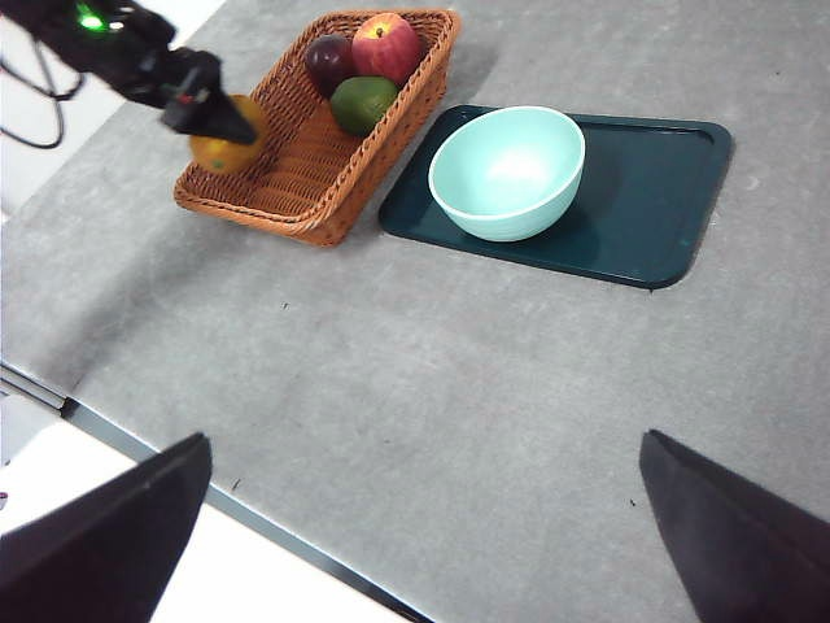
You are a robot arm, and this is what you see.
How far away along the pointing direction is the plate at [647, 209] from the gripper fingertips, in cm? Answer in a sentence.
Only counting the approach direction, the plate at [647, 209] is forward of the fingertip plane by 34 cm.

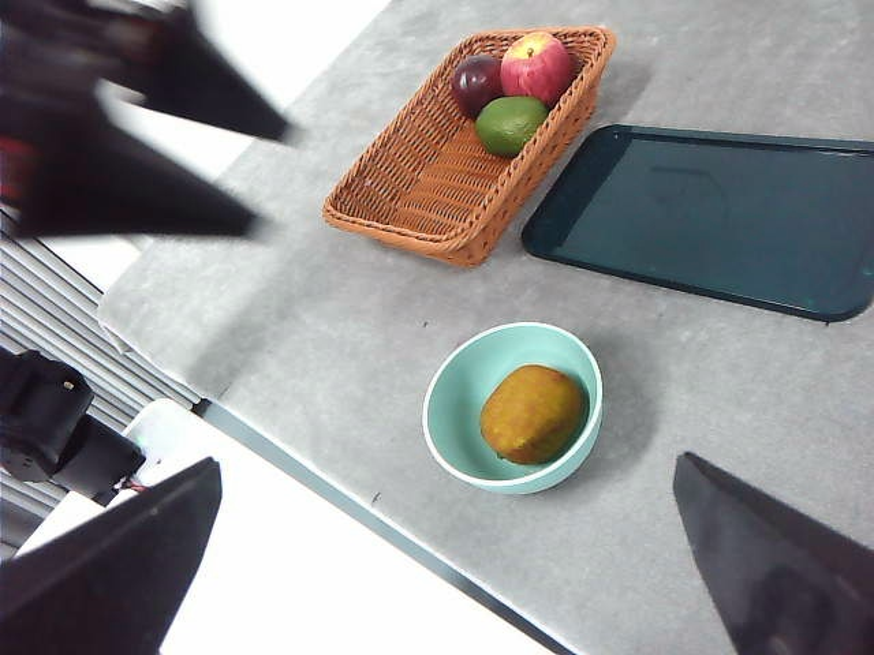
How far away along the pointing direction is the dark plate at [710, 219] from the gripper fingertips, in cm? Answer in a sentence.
Only counting the approach direction, the dark plate at [710, 219] is forward of the fingertip plane by 38 cm.

